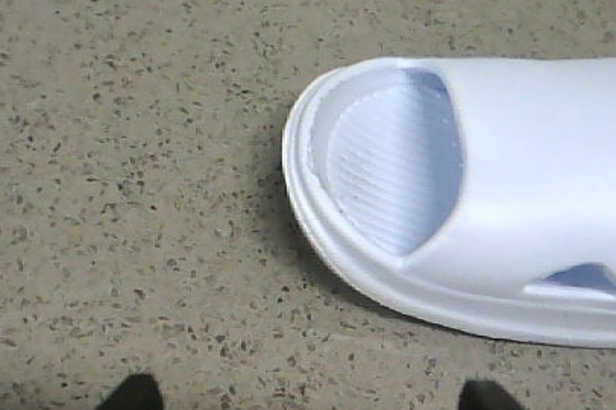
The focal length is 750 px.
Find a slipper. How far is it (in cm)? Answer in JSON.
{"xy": [525, 201], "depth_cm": 21.1}
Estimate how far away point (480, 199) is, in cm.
21.0
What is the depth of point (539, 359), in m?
0.239
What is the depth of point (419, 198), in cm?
22.4
